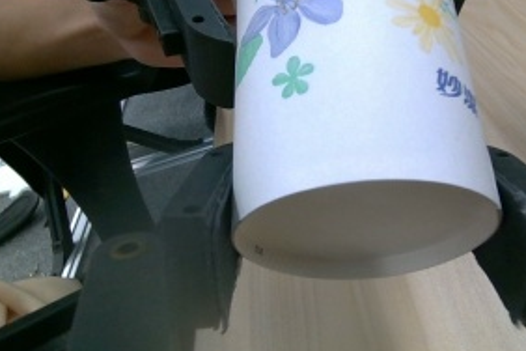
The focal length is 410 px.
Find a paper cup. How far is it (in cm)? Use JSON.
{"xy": [366, 189], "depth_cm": 6.1}
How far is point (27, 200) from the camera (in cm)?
135.3
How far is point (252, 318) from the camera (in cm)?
20.0
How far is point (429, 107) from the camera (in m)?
0.06
